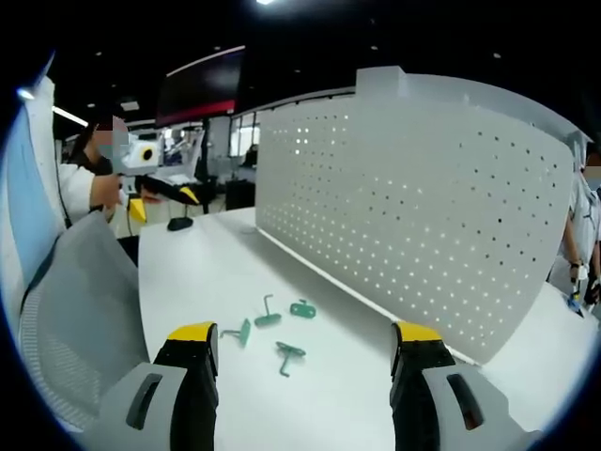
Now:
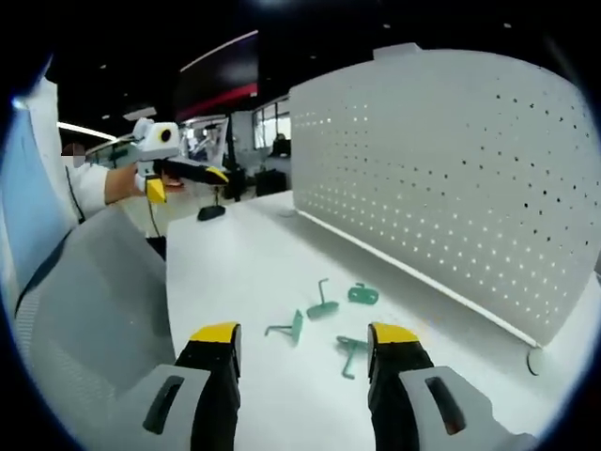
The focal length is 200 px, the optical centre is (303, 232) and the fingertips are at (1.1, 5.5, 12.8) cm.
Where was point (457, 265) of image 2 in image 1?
[409, 284]
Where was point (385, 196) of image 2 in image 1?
[340, 220]
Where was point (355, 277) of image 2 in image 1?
[299, 294]
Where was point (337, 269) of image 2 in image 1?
[284, 285]
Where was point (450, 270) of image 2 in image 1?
[402, 288]
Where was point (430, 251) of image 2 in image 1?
[383, 270]
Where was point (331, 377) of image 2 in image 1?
[270, 374]
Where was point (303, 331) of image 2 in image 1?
[250, 336]
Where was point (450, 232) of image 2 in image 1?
[402, 254]
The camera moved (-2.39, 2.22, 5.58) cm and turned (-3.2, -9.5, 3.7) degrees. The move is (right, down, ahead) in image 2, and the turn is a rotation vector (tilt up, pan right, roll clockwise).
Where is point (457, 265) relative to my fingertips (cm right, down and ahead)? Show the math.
Same point in image 1: (409, 284)
Lens distortion: too large to triangulate
Depth by eye ~ 23.2 cm
Right of the camera ~ 23.2 cm
Down from the camera ~ 5.0 cm
Offset = (right, down, depth) - fingertips = (23.2, 5.0, 23.2) - (1.1, 5.5, 12.8) = (22.1, -0.5, 10.4) cm
Would closing now pinch that exact spot? no
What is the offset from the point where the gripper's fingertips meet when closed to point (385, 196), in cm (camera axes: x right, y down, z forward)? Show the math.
Same point in image 1: (340, 220)
Lens distortion: too large to triangulate
Depth by eye ~ 32.3 cm
Right of the camera ~ 14.2 cm
Down from the camera ~ -6.2 cm
Offset = (right, down, depth) - fingertips = (14.2, -6.2, 32.3) - (1.1, 5.5, 12.8) = (13.1, -11.7, 19.5) cm
Would closing now pinch that exact spot? no
